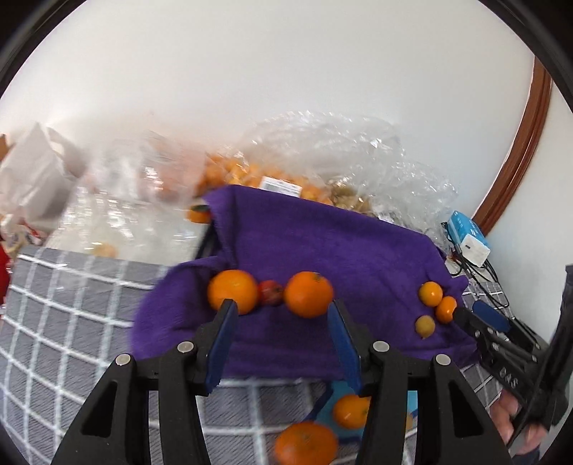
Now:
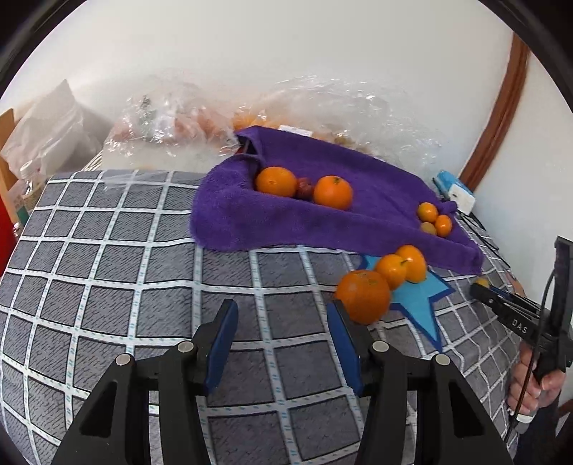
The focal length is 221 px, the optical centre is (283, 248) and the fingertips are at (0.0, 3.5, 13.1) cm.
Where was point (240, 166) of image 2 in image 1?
[187, 277]
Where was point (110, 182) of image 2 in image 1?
[69, 271]
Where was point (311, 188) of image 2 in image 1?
[279, 293]
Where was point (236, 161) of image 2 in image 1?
[183, 270]
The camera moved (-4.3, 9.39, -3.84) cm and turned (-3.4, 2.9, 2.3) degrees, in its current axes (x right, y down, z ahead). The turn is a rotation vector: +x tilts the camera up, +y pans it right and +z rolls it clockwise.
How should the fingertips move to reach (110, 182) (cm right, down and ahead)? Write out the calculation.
In image 1: (69, 271)
Lens distortion: too large to triangulate
Estimated depth ≈ 17.3 cm
Right of the camera ≈ -18.3 cm
Down from the camera ≈ -7.0 cm
From the fingertips = (right, down, depth) - fingertips = (-18.3, -7.0, 17.3) - (0.0, 3.5, 13.1) = (-18.3, -10.5, 4.2) cm
Between the fingers? no
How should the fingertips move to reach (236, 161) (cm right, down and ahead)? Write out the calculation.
In image 1: (183, 270)
Lens distortion: too large to triangulate
Estimated depth ≈ 18.9 cm
Right of the camera ≈ -4.3 cm
Down from the camera ≈ -7.9 cm
From the fingertips = (right, down, depth) - fingertips = (-4.3, -7.9, 18.9) - (0.0, 3.5, 13.1) = (-4.3, -11.4, 5.8) cm
Between the fingers? no
